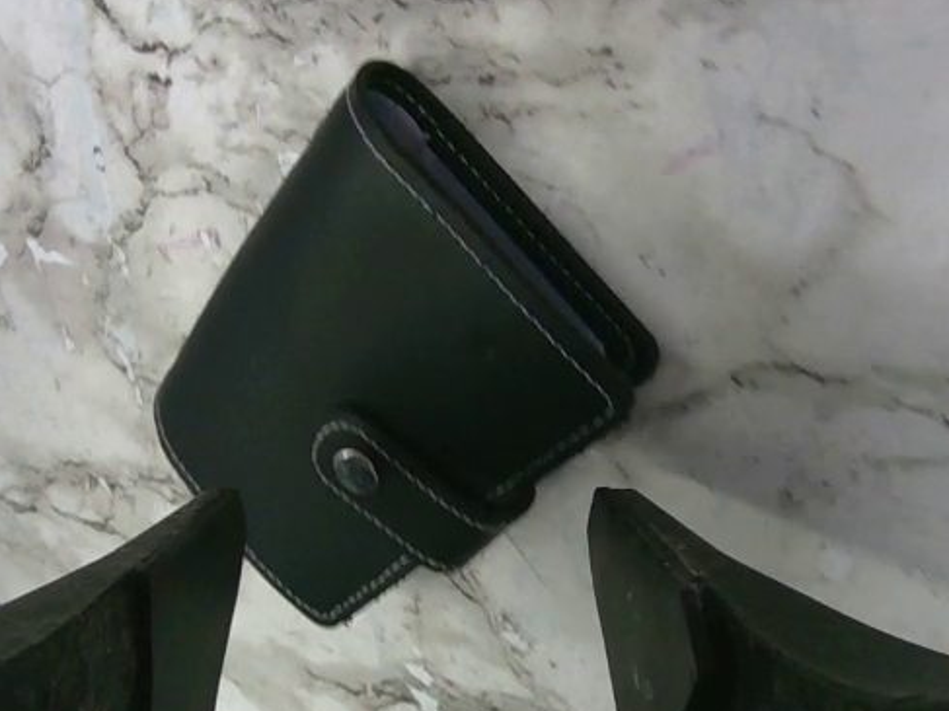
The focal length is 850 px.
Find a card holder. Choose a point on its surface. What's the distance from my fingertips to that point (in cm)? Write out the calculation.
Where the fingertips would meet: pixel (417, 503), depth ≈ 14.9 cm
Card holder: pixel (417, 353), depth ≈ 15.0 cm
Ahead = object depth − fingertip depth = 15.0 − 14.9 = 0.1 cm
Right of the fingertips ≈ 0.0 cm
Down from the fingertips ≈ -2.6 cm
Straight-line distance = √(ahead² + right² + down²) = √(0.1² + 0.0² + (-2.6)²) = 2.6 cm
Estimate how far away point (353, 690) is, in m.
0.248
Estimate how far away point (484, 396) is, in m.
0.149
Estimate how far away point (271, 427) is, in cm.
17.4
